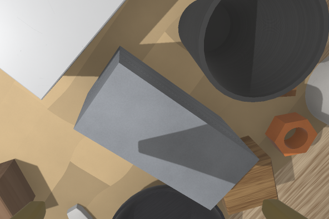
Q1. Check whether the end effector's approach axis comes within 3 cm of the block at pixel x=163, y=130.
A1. yep

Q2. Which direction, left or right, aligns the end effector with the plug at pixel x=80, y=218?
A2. left

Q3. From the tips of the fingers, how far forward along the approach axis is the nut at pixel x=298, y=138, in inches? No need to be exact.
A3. 6

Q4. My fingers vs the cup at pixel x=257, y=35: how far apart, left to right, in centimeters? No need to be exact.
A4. right by 9

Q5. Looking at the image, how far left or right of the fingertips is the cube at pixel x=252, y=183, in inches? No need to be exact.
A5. right by 4

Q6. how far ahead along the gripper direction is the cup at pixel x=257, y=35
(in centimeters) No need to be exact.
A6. 11

